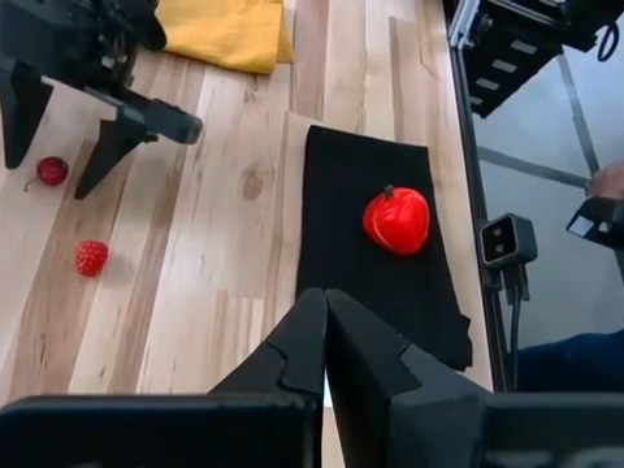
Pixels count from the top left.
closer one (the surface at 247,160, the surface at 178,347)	the surface at 178,347
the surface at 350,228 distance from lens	40.5 cm
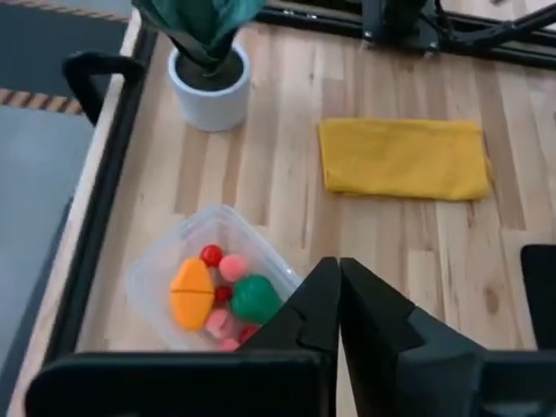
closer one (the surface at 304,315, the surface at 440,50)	the surface at 304,315
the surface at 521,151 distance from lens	54.5 cm
